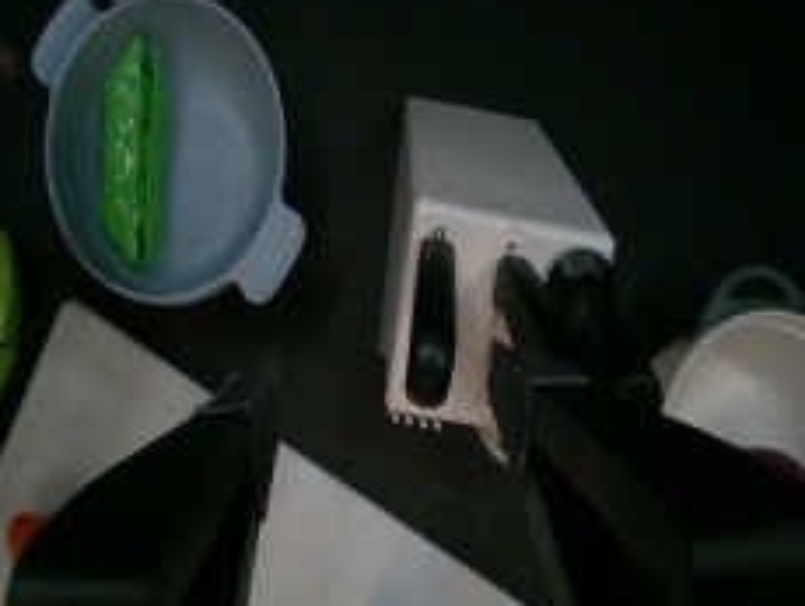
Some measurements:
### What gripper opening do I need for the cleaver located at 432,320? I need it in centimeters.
1.1

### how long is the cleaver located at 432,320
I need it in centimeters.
5.4

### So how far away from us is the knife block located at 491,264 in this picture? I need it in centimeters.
19.5

